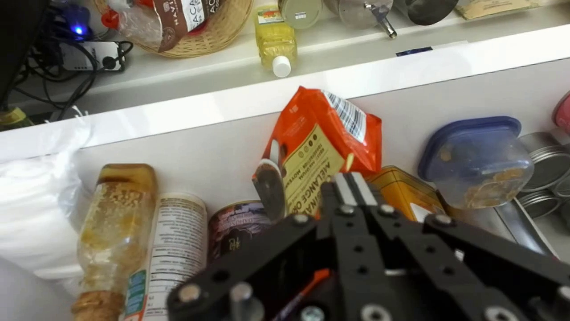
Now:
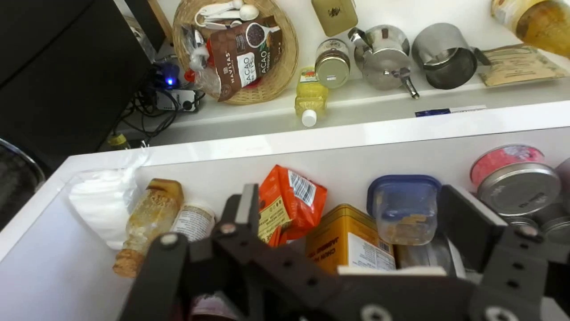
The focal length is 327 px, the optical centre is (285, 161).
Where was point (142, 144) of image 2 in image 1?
[51, 120]
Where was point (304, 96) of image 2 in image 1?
[269, 40]
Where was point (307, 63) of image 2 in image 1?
[262, 2]
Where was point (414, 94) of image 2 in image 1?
[391, 33]
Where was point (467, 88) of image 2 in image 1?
[444, 23]
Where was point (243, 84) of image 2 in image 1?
[189, 27]
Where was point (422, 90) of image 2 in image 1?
[398, 28]
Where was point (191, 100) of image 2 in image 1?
[114, 56]
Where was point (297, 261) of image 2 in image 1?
on the gripper
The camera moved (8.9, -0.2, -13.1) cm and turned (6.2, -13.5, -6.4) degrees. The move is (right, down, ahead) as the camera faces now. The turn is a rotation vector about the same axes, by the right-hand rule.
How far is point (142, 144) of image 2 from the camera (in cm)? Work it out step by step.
Match in image 1: (51, 120)
Lens distortion: small
With the camera's turn undone = (51, 120) rotated by (-6.2, 13.5, 6.4) degrees = (157, 140)
Parallax in x = 157 - 142 = 15 px
Pixels from centre = 157 - 285 = -128 px
Depth = (focal length × move right - pixels from centre × move ahead) / parallax = (327 × 8.9 - (-128) × (-13.1)) / 15 = (2910.3 - 1676.8) / 15 = 1233.5 / 15 = 82.2 cm
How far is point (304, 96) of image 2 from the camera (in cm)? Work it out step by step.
Match in image 1: (269, 40)
Lens distortion: small
With the camera's turn undone = (269, 40) rotated by (-6.2, 13.5, 6.4) degrees = (358, 80)
Parallax in x = 358 - 304 = 54 px
Pixels from centre = 358 - 285 = 73 px
Depth = (focal length × move right - pixels from centre × move ahead) / parallax = (327 × 8.9 - 73 × (-13.1)) / 54 = (2910.3 - (-956.3)) / 54 = 3866.6 / 54 = 71.6 cm
